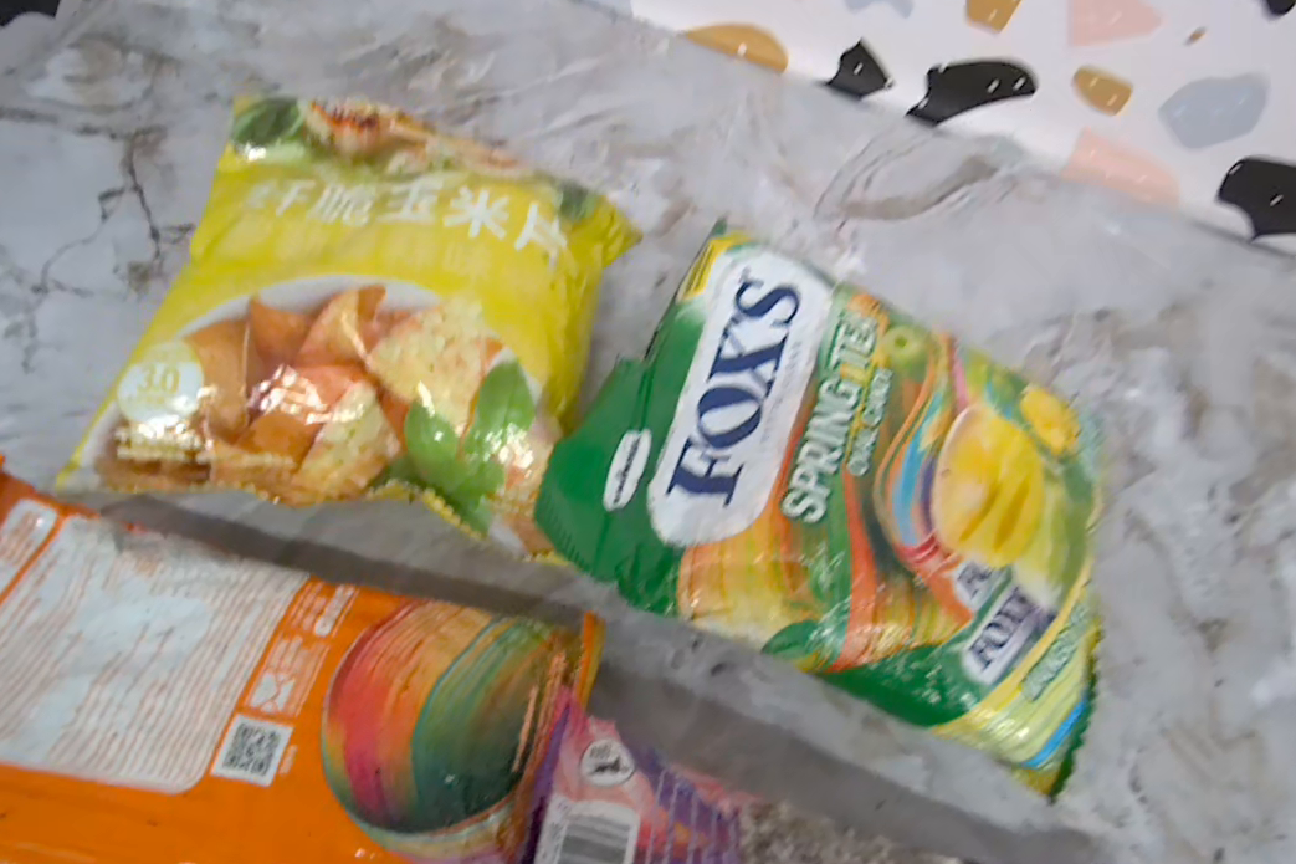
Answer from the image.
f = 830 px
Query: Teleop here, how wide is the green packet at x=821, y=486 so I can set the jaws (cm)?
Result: About 14 centimetres
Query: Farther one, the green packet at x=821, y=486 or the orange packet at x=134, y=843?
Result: The green packet
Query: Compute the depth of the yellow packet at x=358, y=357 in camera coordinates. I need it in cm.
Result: About 20 centimetres
